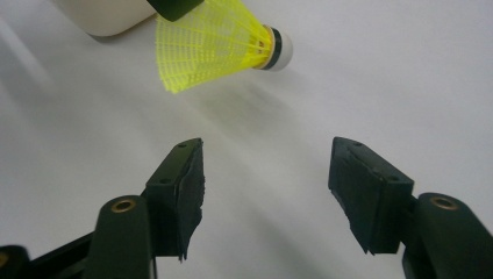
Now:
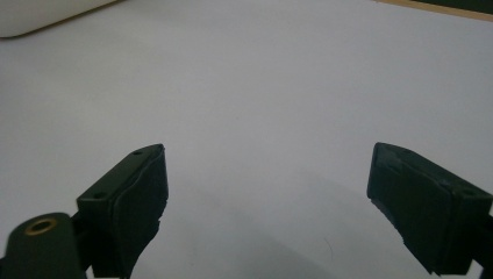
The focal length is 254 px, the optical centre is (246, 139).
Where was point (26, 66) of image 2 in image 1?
[132, 85]
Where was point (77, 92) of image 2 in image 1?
[191, 135]
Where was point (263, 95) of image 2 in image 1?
[434, 175]
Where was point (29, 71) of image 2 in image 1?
[136, 93]
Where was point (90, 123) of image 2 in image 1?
[212, 192]
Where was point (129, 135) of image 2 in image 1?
[262, 221]
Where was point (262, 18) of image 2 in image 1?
[412, 16]
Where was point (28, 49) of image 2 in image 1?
[130, 56]
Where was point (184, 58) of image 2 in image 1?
[313, 89]
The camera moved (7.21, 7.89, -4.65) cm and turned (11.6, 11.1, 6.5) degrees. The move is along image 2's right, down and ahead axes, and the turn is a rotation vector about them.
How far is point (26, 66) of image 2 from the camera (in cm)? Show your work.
Match in image 1: (132, 85)
Lens distortion: small
Corrected for the turn = (132, 85) rotated by (-11.6, -11.1, -6.5) degrees = (66, 151)
Parallax in y = 151 - 66 = 85 px
Pixels from centre = 151 - 139 = 12 px
Depth = (focal length × move down - pixels from centre × move ahead) / parallax = (254 × 7.89 - 12 × (-4.65)) / 85 = (2004.06 - (-55.8)) / 85 = 2059.86 / 85 = 24.2 cm
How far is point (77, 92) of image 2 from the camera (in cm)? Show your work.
Match in image 1: (191, 135)
Lens distortion: small
Corrected for the turn = (191, 135) rotated by (-11.6, -11.1, -6.5) degrees = (138, 198)
Parallax in y = 198 - 92 = 106 px
Pixels from centre = 198 - 139 = 59 px
Depth = (focal length × move down - pixels from centre × move ahead) / parallax = (254 × 7.89 - 59 × (-4.65)) / 106 = (2004.06 - (-274.35)) / 106 = 2278.41 / 106 = 21.5 cm
